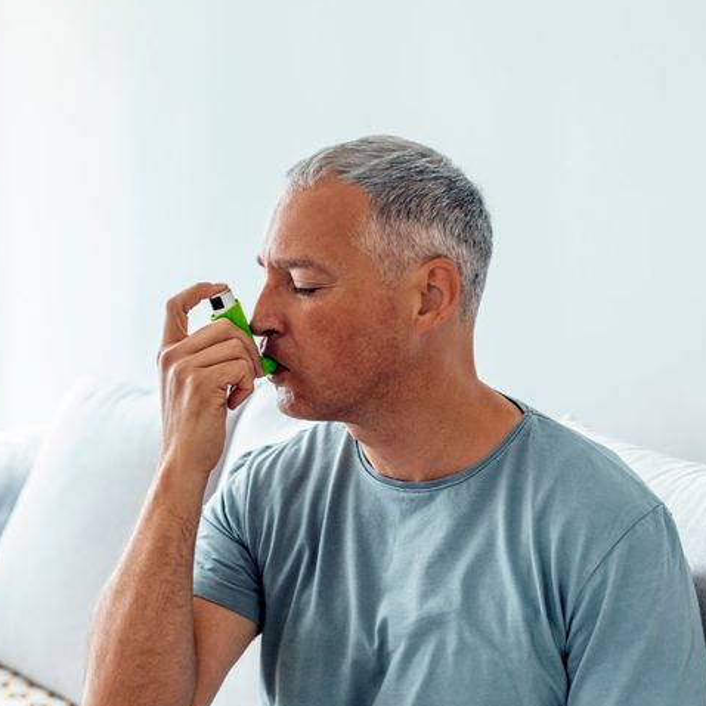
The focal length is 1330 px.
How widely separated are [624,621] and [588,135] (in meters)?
0.85

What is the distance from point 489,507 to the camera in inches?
50.1

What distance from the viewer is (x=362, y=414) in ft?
4.34

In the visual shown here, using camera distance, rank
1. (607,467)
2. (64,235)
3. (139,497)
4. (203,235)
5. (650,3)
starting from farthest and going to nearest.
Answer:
1. (64,235)
2. (203,235)
3. (139,497)
4. (650,3)
5. (607,467)

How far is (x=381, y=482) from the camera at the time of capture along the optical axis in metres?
1.36

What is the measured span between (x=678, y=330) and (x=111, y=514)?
0.99 metres

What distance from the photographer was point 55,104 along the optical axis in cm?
325

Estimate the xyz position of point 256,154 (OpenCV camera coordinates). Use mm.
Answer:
(-182, -373, 2508)

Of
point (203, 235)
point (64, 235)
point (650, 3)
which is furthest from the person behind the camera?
point (64, 235)

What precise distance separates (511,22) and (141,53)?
1198 millimetres

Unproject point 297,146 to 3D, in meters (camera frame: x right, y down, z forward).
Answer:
(-0.10, -0.37, 2.39)

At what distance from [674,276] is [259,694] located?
2.47ft

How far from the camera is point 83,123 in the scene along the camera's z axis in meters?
3.13

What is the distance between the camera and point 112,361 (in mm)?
3030

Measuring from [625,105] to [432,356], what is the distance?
60 centimetres

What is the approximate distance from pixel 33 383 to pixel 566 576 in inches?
96.8

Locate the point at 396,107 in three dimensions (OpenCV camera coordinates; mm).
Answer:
(70, -396, 2149)

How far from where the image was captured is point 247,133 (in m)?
2.54

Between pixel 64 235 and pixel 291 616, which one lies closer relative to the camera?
pixel 291 616

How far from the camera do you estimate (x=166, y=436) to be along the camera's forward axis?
4.54 ft

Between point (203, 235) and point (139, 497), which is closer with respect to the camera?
point (139, 497)

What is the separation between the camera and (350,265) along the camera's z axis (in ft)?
4.28

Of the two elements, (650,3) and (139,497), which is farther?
(139,497)
